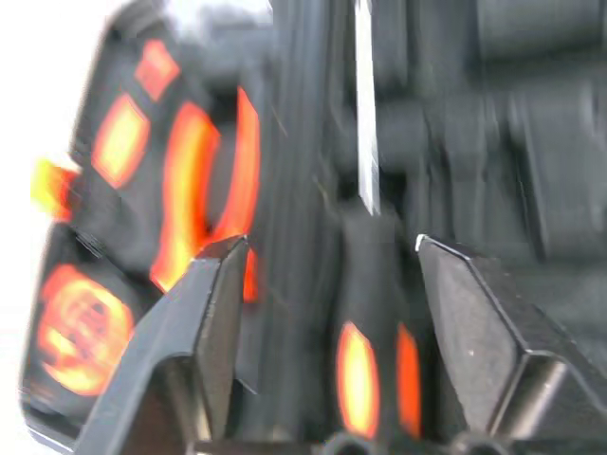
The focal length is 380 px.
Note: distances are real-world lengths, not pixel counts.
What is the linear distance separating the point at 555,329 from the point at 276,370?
0.277ft

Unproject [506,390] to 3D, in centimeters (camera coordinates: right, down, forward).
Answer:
(3.7, 3.0, 6.8)

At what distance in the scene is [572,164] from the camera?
108 mm

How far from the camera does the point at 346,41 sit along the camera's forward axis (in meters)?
0.154

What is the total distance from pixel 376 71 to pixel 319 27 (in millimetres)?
32

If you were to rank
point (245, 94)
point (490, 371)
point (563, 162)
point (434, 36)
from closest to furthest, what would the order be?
point (490, 371)
point (563, 162)
point (434, 36)
point (245, 94)

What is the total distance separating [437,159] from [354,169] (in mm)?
29

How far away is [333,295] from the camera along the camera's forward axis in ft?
0.411

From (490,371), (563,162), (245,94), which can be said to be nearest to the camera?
(490,371)

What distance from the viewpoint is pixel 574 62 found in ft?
0.388

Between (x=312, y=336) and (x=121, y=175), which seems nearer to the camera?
(x=312, y=336)

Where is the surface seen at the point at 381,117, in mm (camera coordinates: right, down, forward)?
(29, -42, 139)

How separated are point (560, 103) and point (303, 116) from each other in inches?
3.34

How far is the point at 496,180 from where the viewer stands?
0.117 m

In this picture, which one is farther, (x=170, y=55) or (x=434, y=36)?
(x=170, y=55)

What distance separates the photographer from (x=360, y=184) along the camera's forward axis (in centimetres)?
13.4

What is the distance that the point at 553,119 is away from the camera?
0.372ft

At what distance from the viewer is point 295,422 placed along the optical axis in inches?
4.74

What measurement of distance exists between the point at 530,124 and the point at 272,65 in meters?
0.104

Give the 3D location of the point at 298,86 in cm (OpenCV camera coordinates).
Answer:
(-0.2, -5.7, 15.1)

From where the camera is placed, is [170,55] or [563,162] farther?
[170,55]

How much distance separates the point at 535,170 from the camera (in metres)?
0.113

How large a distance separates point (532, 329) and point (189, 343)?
0.066 metres
